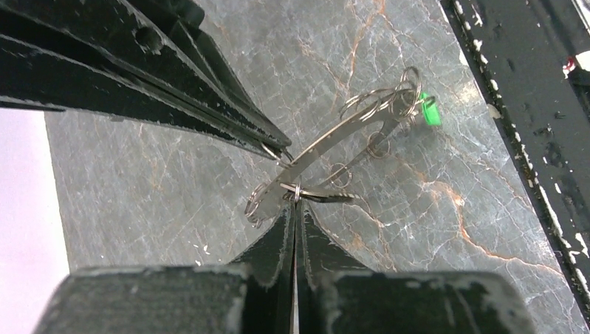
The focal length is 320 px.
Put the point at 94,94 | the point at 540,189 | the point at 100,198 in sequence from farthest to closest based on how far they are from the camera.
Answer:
1. the point at 100,198
2. the point at 540,189
3. the point at 94,94

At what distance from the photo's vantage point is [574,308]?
204mm

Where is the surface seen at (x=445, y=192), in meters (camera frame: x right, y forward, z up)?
(0.117, 0.246, -0.020)

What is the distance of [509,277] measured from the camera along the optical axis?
223 millimetres

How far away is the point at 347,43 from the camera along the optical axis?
11.45 inches

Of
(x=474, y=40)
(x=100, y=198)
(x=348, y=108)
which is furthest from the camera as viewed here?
(x=100, y=198)

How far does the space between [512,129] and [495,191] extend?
0.05m

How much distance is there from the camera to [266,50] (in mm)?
341

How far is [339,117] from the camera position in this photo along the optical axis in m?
0.29

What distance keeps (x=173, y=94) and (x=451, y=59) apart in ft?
0.70

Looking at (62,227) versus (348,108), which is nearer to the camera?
(348,108)

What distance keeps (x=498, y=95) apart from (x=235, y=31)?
0.908ft

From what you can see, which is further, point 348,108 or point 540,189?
point 348,108

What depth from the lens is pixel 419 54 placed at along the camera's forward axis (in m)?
0.26

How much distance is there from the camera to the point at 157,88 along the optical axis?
0.12 metres

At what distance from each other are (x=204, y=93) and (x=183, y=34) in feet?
0.14

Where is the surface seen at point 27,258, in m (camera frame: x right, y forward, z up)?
(-0.471, 0.565, -0.161)

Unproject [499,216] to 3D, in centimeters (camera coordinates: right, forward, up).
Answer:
(14.8, 22.7, -3.6)

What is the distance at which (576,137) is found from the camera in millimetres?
203

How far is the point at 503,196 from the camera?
0.739 feet

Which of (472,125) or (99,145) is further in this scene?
(99,145)

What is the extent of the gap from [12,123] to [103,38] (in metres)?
0.71

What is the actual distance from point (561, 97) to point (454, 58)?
2.95 inches
